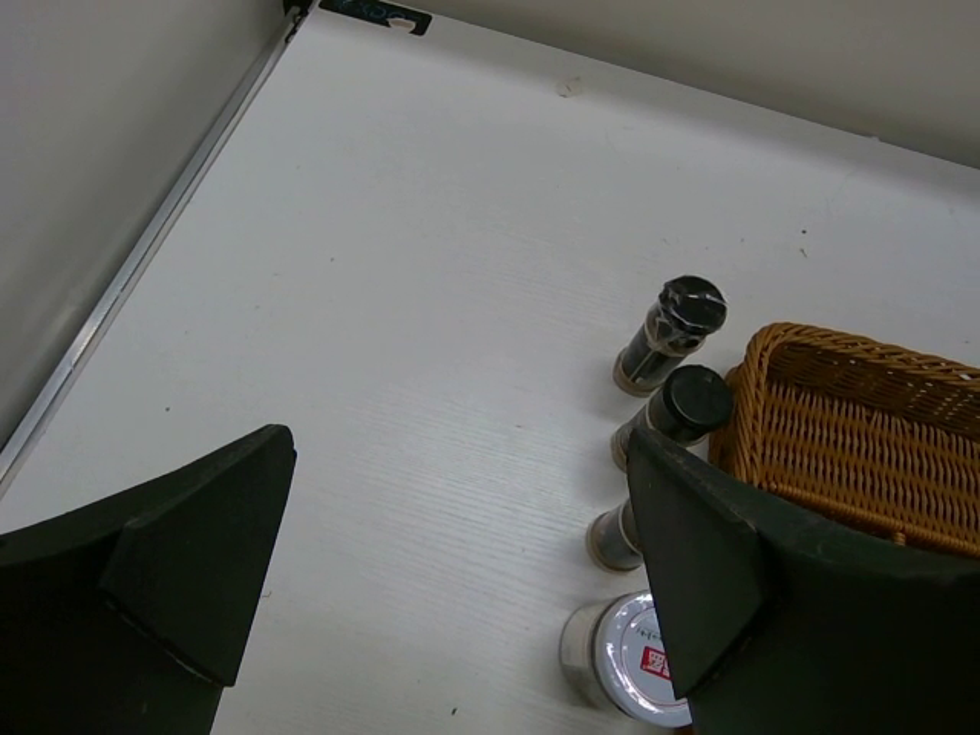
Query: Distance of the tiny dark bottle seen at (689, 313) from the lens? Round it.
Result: 36 centimeters
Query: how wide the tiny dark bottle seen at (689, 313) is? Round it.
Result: 4 centimeters
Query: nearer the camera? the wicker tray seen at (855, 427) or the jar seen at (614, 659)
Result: The jar
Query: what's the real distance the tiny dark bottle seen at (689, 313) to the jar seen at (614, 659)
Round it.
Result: 20 centimeters
